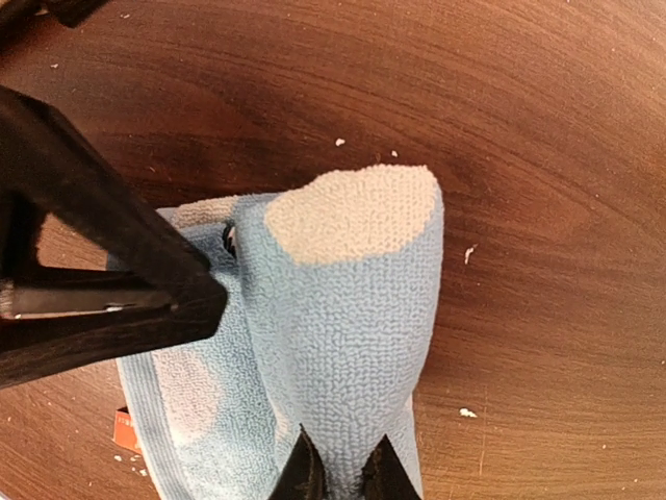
Query: Pick the farther one: the surface at column 516, row 469 or the surface at column 165, row 430.
A: the surface at column 165, row 430 B: the surface at column 516, row 469
Result: B: the surface at column 516, row 469
Query: please estimate depth for the surface at column 306, row 128
A: 202mm B: 132mm C: 56mm D: 86mm
Result: B: 132mm
Query: Checking: how far is the surface at column 357, row 32 from my camera right now?
A: 132mm B: 259mm
Result: A: 132mm
Query: From where the camera sits, does the surface at column 237, row 478 lie nearer than the surface at column 564, row 234?
A: Yes B: No
Result: A: Yes
Query: Would the surface at column 512, row 211 be more than 300mm from the camera in this shot?
A: Yes B: No
Result: B: No
Query: how far is it the surface at column 357, row 32 to the surface at column 165, row 430
A: 303mm B: 109mm C: 182mm D: 506mm
Result: C: 182mm
Query: What distance separates the surface at column 564, row 234 from the surface at column 237, row 478?
A: 171mm B: 80mm C: 37mm D: 17mm
Result: A: 171mm
